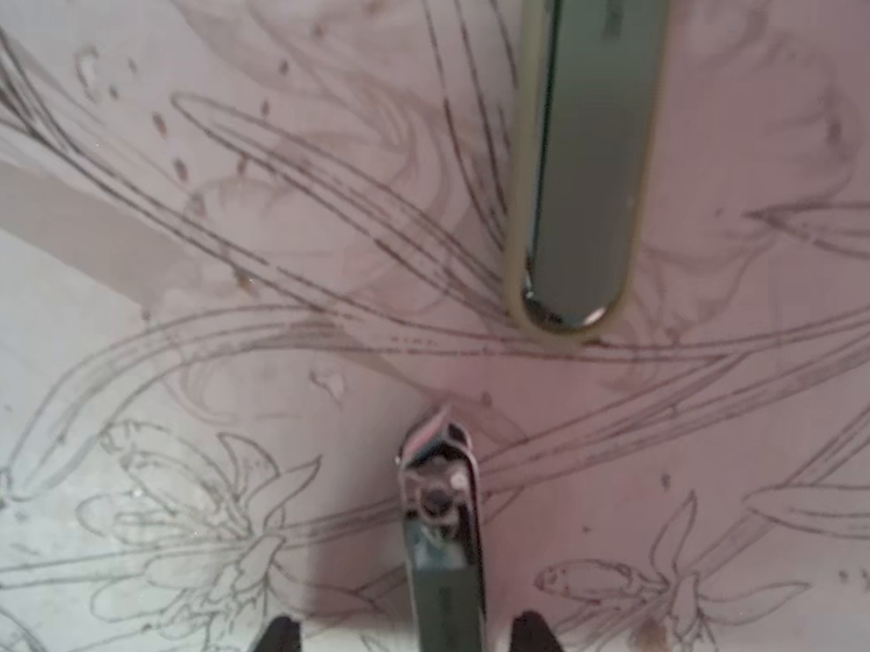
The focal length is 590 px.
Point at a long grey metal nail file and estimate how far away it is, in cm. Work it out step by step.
Pixel: (587, 74)
Endpoints: (520, 64), (663, 73)
Apparent size = √((663 − 520)² + (73 − 64)²) = 143 px
Physical size ≈ 1.8 cm
Distance = focal length × physical size / apparent size = 590 × 1.8 / 143 = 7.4 cm
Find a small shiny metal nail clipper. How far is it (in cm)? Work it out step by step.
Pixel: (447, 592)
Endpoints: (408, 575), (483, 569)
Apparent size = √((483 − 408)² + (575 − 569)²) = 75 px
Physical size ≈ 1.2 cm
Distance = focal length × physical size / apparent size = 590 × 1.2 / 75 = 9.4 cm
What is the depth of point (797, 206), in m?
0.089
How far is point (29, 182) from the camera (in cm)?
8.8
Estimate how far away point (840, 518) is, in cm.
10.1
